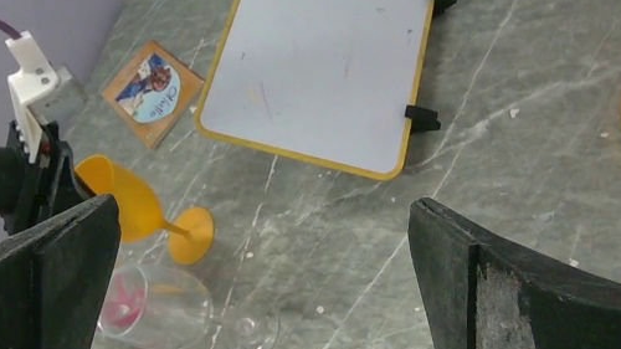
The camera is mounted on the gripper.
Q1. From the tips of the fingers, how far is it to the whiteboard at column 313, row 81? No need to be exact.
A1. 14 in.

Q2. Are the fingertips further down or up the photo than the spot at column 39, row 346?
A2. Up.

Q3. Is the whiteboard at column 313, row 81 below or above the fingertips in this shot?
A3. Above.

